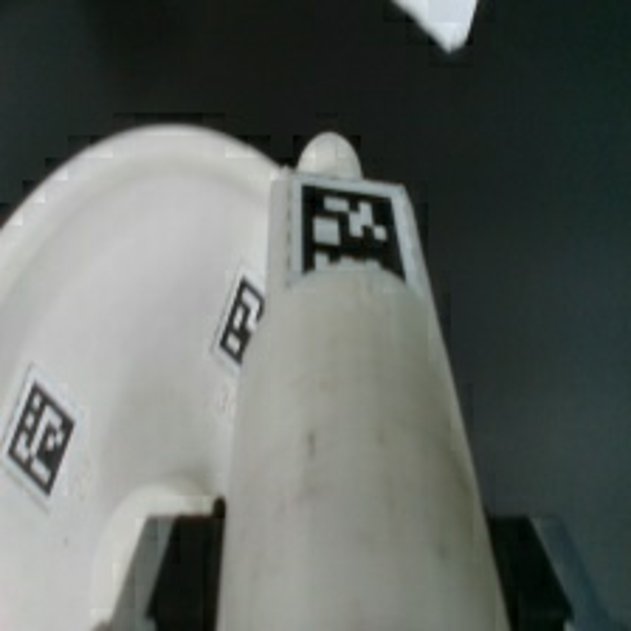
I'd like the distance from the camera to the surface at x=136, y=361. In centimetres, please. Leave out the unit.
18.5
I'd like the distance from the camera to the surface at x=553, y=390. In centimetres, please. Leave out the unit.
19.4
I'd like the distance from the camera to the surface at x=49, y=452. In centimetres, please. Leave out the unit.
18.0
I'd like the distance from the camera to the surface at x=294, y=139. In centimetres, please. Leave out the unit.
19.8
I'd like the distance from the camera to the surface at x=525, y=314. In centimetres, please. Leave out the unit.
19.6
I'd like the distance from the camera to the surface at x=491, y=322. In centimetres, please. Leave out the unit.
19.5
